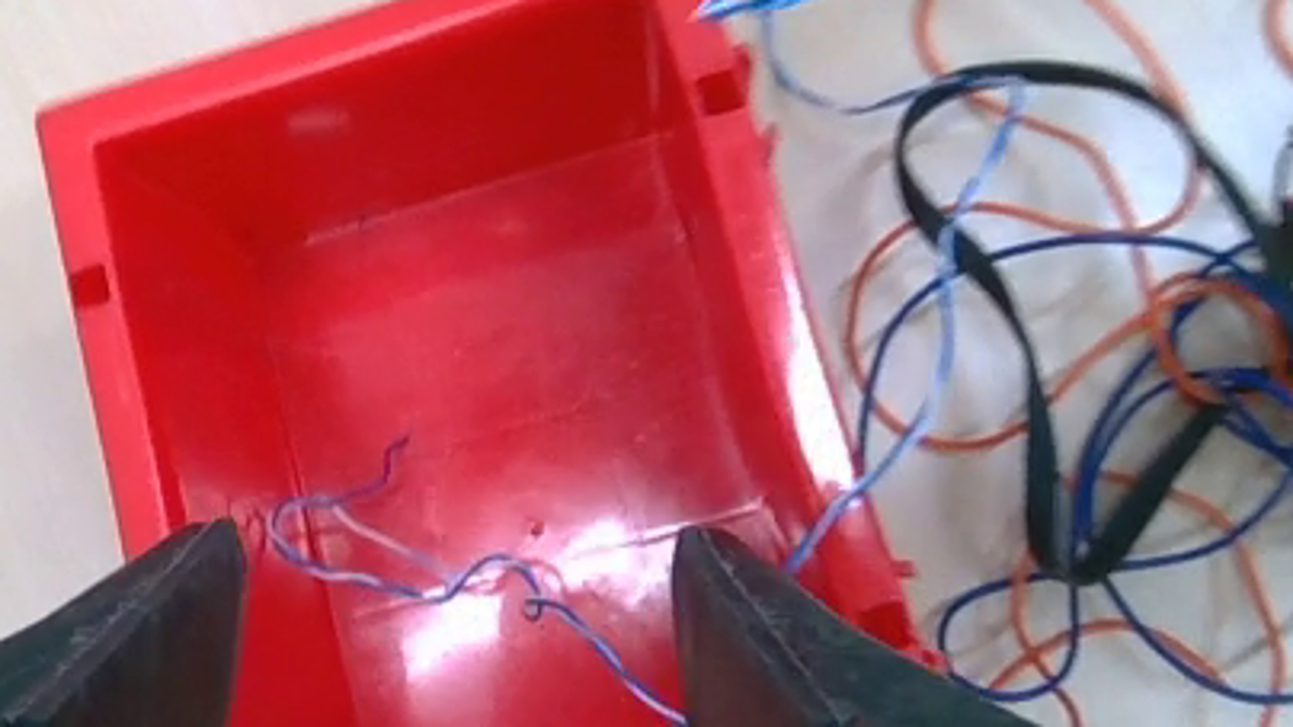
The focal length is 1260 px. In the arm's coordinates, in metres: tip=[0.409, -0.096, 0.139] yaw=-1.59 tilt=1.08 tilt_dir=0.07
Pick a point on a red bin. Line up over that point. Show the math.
Red bin: pixel (430, 203)
Going straight down, the gripper lands at: (572, 592)
Gap right in the picture ≈ -0.031 m
Gap up in the picture ≈ 0.087 m
Picture right, in the arm's axes = (cos(yaw), sin(yaw)) = (cos(-1.59), sin(-1.59)) = (-0.019, -1.000)
Picture up, in the arm's axes = (-sin(yaw), cos(yaw)) = (1.000, -0.019)
Move = gap right × picture right + gap up × picture up = -0.031 × (-0.019, -1.000) + 0.087 × (1.000, -0.019) = (0.088, 0.029) m
New position = tip + move = (0.409, -0.096) + (0.088, 0.029) = (0.497, -0.067) m
Length of the move = √(0.088² + 0.029²) = 0.093 m
Already lined up (within 0.02 m)? 0.093 ≥ 0.02, so no
